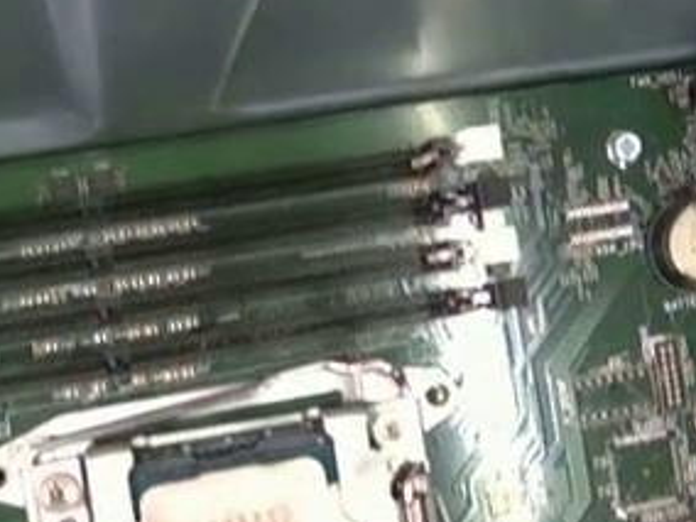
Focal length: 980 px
From this vantage point, how far off is the spot at pixel (172, 40)? Use a full sentence. The spot at pixel (172, 40) has a depth from the camera of 15.0 centimetres.
From this vantage point, how far off is the spot at pixel (368, 479)? Use a full sentence. The spot at pixel (368, 479) has a depth from the camera of 20.1 centimetres.
From this vantage point, how far off is the spot at pixel (143, 317)? Use a full sentence. The spot at pixel (143, 317) has a depth from the camera of 19.7 centimetres.
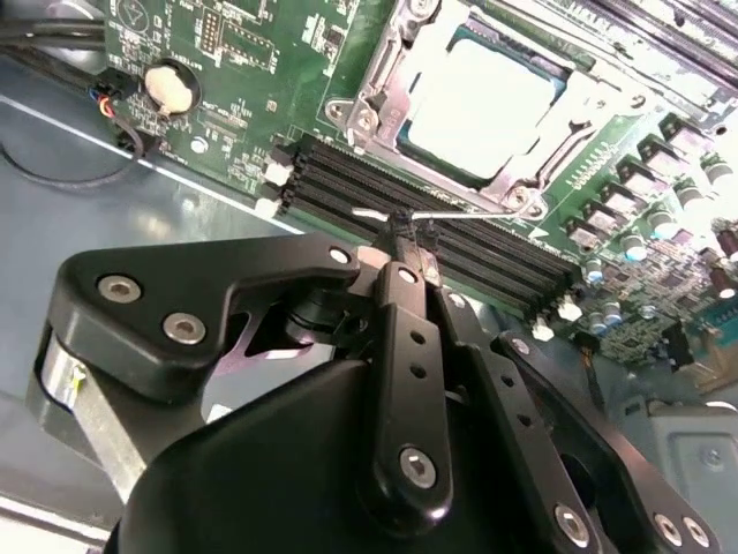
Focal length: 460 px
From this vantage point, how far off is the thin locking lever at (464, 216)? Use a full sentence. The thin locking lever at (464, 216) has a depth from the camera of 20.2 centimetres.
From this vantage point, how far off is the cpu cover at (386, 87)? Use a full sentence. The cpu cover at (386, 87) has a depth from the camera of 16.6 centimetres.
From this vantage point, how far off is the spot at pixel (721, 241)? Use a full sentence. The spot at pixel (721, 241) has a depth from the camera of 18.6 centimetres.
